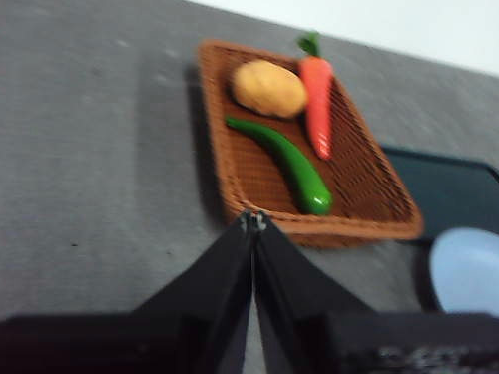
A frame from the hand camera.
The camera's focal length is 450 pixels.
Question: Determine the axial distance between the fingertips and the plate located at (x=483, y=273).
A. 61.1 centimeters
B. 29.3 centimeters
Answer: B. 29.3 centimeters

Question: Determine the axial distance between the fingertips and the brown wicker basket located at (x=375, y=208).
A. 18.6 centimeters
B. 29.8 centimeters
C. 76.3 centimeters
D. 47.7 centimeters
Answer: B. 29.8 centimeters

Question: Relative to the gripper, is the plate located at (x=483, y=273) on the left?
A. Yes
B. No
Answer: B. No

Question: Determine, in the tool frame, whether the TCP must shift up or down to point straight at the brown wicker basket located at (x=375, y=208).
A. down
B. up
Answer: A. down

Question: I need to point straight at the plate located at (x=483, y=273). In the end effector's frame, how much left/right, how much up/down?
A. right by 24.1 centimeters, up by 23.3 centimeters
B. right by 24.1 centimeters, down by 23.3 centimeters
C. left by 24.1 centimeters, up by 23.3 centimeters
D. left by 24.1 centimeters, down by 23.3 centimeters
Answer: B. right by 24.1 centimeters, down by 23.3 centimeters

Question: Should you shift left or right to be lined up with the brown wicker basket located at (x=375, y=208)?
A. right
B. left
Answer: A. right

